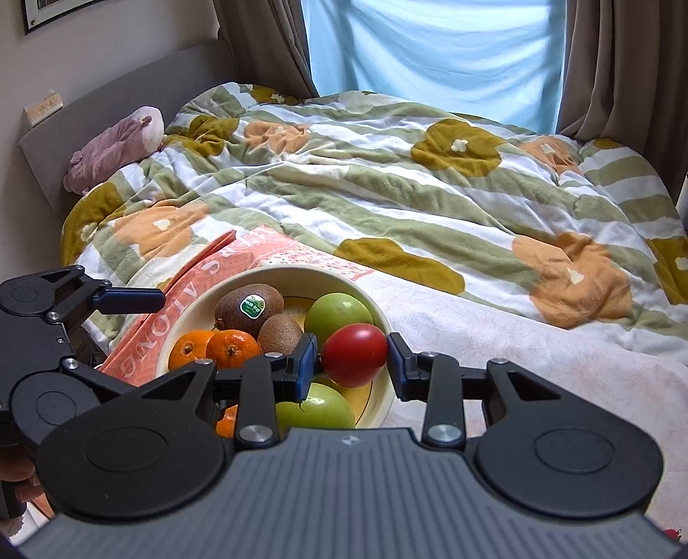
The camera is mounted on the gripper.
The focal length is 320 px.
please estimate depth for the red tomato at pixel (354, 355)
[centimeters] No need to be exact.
~13cm
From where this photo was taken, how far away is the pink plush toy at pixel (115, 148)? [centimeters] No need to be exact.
~78cm
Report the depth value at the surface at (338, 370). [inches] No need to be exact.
~5in
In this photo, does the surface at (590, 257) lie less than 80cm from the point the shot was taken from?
yes
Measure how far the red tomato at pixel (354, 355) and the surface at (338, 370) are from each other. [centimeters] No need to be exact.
~1cm
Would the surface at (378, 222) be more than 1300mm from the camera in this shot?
no
